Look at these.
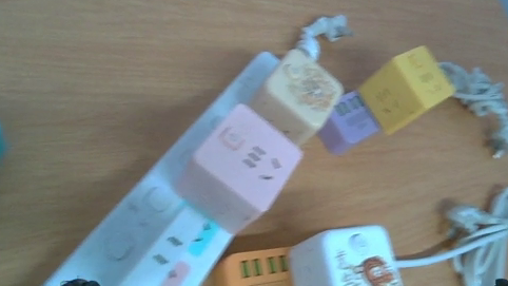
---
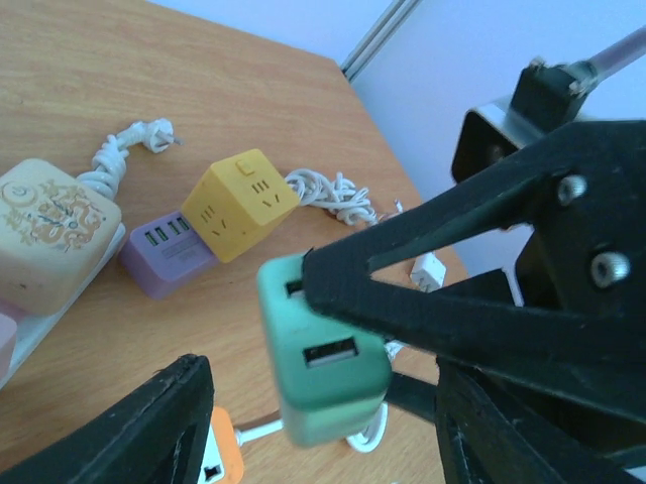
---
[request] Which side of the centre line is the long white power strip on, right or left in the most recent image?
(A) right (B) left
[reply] B
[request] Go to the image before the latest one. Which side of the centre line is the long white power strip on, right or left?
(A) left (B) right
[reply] A
